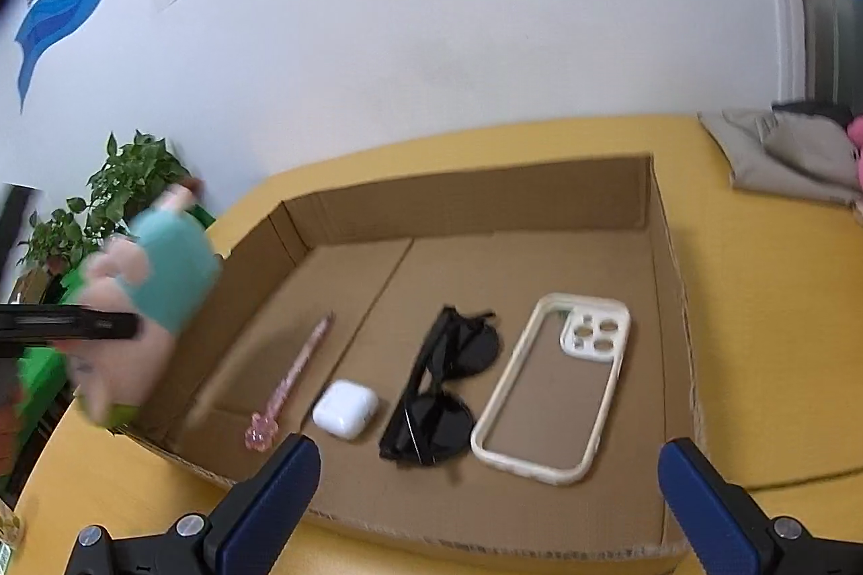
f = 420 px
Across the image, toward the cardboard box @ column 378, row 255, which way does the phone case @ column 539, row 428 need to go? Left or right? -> left
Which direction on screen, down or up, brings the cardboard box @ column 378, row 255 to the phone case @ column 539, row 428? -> down
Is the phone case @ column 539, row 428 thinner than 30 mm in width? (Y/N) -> N.
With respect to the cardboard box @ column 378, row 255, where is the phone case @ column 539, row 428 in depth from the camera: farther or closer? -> closer
